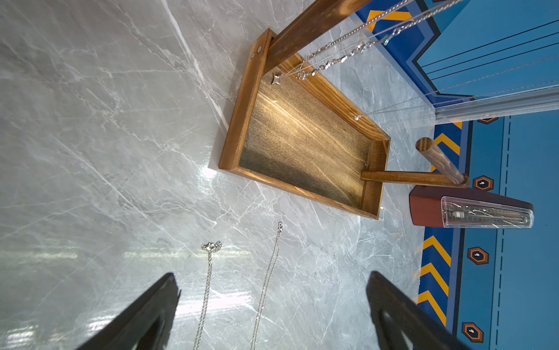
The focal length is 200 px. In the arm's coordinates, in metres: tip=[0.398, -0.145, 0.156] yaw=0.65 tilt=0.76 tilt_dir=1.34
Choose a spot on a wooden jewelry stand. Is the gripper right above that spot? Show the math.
Wooden jewelry stand: pixel (297, 143)
Where the gripper would land: (195, 222)
Gap right in the image: about 0.142 m
Gap up in the image: about 0.086 m
Image right, in the arm's axes = (cos(yaw), sin(yaw)) = (cos(0.65), sin(0.65)) = (0.796, 0.605)
Image up, in the arm's axes = (-sin(yaw), cos(yaw)) = (-0.605, 0.796)
Move = gap right * image right + gap up * image up = 0.142 * (0.796, 0.605) + 0.086 * (-0.605, 0.796) = (0.061, 0.154) m
Goal = tip + move = (0.398, -0.145) + (0.061, 0.154) = (0.459, 0.009) m
Length of the move = sqrt(0.061^2 + 0.154^2) = 0.166 m
Lined up (within 0.02 m)? 0.166 >= 0.02, so no
